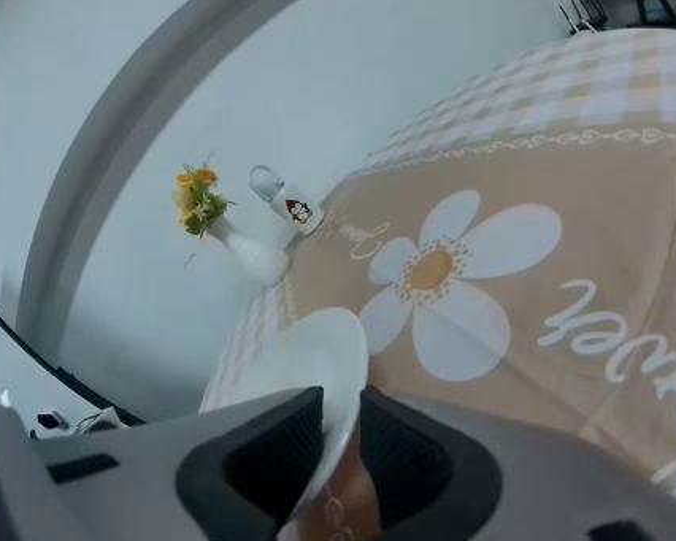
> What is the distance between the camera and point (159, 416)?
93.0 cm or so.
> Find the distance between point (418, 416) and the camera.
The depth is 7.6 cm.
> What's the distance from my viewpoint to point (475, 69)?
Around 74.9 cm.
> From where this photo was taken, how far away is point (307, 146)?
It's about 73.8 cm away.
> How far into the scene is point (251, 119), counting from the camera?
Around 67.3 cm.
